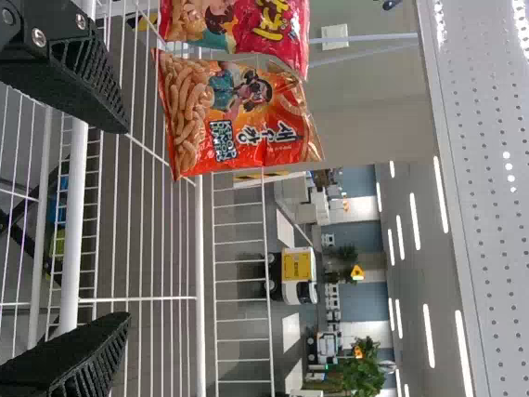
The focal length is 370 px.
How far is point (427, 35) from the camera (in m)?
0.520
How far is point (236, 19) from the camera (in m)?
0.500
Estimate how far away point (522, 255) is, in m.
0.445
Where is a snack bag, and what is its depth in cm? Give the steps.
Location: (267, 27)
Endpoints: (161, 36), (307, 39)
Size in the image = sqrt((307 - 161)^2 + (39 - 36)^2) = 146 px
Real size: about 21.1 cm
Depth = focal length * real size / size in the image = 370 * 21.1 / 146 = 53.5 cm
